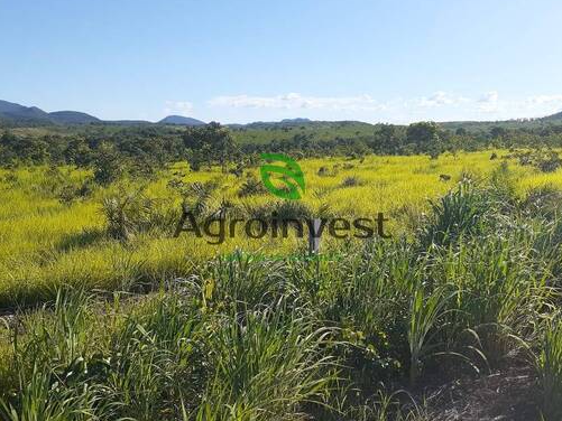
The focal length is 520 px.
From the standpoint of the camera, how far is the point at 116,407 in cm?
303

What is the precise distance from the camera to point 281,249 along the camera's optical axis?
7199mm

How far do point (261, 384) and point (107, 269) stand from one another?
407cm

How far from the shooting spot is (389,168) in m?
22.3

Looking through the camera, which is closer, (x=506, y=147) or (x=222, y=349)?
(x=222, y=349)

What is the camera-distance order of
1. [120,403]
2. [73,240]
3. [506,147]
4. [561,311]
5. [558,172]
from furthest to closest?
[506,147], [558,172], [73,240], [561,311], [120,403]

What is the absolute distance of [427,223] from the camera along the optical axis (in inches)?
243

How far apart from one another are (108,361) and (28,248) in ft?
20.5

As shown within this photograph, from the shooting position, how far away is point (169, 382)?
313cm

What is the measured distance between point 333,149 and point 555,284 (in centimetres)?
3808

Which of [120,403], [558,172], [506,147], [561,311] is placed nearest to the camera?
[120,403]

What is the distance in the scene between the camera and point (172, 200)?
12.0m

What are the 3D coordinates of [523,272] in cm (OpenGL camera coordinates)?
(183, -47, -393)

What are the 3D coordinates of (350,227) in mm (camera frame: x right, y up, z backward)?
(1258, -314, -9404)

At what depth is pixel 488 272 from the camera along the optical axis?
400 centimetres

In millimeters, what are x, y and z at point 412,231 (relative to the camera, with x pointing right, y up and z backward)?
(1754, -277, -6945)

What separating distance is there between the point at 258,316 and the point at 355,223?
219 inches

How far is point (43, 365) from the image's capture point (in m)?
3.13

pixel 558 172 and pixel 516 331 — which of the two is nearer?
pixel 516 331

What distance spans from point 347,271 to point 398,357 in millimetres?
911

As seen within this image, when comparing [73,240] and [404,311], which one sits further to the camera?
[73,240]

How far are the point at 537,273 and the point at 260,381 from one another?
262 centimetres

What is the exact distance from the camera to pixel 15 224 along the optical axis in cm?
1079
